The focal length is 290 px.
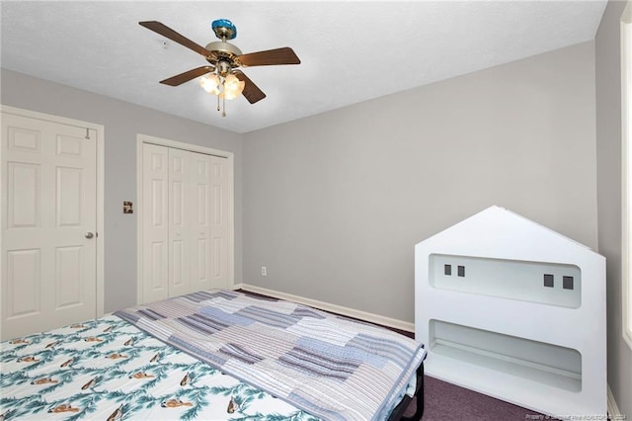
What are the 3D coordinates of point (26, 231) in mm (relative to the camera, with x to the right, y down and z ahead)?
(-2729, 200, 2686)

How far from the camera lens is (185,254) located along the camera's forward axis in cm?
391

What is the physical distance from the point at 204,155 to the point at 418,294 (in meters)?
3.40

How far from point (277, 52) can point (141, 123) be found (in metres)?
2.67

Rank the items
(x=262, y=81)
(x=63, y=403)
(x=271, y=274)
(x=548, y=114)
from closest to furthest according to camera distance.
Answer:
(x=63, y=403), (x=548, y=114), (x=262, y=81), (x=271, y=274)

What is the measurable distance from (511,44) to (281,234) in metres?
3.16

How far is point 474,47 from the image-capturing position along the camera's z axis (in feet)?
7.30

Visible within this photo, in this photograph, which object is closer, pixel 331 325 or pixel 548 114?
pixel 331 325

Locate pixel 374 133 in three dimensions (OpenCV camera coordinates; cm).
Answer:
(66, -85, 318)

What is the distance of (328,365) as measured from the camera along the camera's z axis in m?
1.32

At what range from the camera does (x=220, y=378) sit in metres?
1.22

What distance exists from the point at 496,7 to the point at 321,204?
2.43 meters

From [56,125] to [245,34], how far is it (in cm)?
229

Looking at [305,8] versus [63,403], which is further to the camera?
[305,8]

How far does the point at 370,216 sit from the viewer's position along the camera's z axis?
3.21m

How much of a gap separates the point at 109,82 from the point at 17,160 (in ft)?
3.58

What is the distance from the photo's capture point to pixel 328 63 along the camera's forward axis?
246cm

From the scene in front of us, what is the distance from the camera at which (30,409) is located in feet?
3.31

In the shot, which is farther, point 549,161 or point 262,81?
point 262,81

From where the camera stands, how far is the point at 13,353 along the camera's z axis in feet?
4.62

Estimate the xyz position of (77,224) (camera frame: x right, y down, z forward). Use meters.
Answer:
(-2.51, 0.15, 3.00)

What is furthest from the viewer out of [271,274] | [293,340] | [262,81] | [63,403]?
[271,274]

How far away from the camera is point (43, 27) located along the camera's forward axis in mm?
2006
